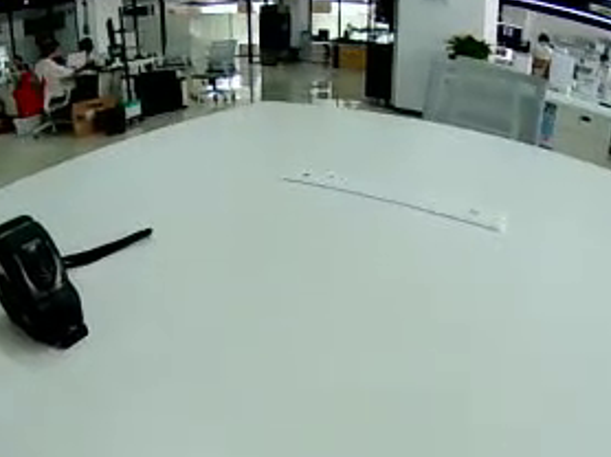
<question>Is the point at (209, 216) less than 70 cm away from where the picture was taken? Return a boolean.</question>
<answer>True</answer>
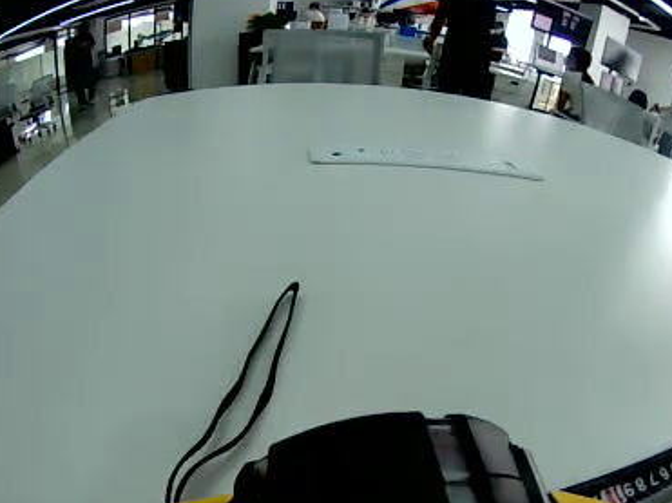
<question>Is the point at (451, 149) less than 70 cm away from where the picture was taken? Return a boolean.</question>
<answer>True</answer>
